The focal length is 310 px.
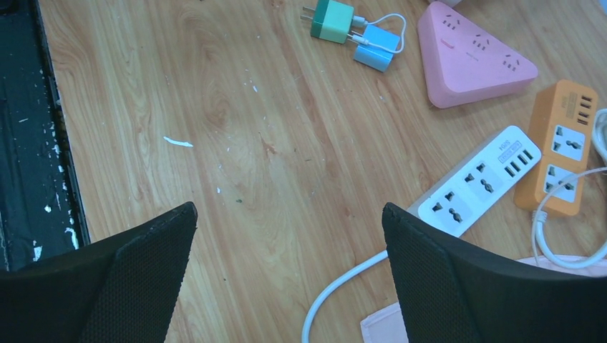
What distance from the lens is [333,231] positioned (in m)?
0.330

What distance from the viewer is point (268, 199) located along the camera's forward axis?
0.333 m

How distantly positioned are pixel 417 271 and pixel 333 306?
9.23 inches

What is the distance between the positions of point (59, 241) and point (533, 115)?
1.810 feet

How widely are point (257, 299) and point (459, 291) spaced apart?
0.875ft

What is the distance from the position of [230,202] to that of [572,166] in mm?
373

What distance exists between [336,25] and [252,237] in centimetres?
26.0

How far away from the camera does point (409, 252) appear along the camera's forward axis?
0.110 metres

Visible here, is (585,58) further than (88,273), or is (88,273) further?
(585,58)

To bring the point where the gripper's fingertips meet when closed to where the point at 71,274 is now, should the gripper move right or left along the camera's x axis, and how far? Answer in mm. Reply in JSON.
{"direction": "left", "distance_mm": 46}

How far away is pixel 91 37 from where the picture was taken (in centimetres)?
36.1

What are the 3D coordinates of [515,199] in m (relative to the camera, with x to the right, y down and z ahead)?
(0.246, 0.034, 0.350)

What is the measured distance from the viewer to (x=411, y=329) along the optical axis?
109 millimetres

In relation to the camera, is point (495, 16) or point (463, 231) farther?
point (495, 16)

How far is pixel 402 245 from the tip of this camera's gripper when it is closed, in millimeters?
55

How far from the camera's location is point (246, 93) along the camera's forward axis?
35.9 cm

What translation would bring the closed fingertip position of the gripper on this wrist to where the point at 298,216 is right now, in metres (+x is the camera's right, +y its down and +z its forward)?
(0.004, 0.030, 0.182)

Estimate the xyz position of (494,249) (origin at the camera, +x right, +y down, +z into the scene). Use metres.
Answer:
(0.215, 0.089, 0.337)

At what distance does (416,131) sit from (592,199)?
0.723 ft

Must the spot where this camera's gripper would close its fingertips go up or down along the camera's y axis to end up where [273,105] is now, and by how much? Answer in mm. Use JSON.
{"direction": "up", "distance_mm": 94}

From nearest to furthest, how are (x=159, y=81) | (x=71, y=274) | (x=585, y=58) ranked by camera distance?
1. (x=71, y=274)
2. (x=159, y=81)
3. (x=585, y=58)

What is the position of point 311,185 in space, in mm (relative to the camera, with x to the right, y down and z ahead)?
(12, 17, 340)

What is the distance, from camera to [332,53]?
1.242 feet

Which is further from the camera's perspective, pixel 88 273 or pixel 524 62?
pixel 524 62

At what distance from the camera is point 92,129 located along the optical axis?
336 mm

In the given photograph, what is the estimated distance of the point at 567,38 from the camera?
0.408 meters

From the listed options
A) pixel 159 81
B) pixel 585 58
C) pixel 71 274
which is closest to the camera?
pixel 71 274
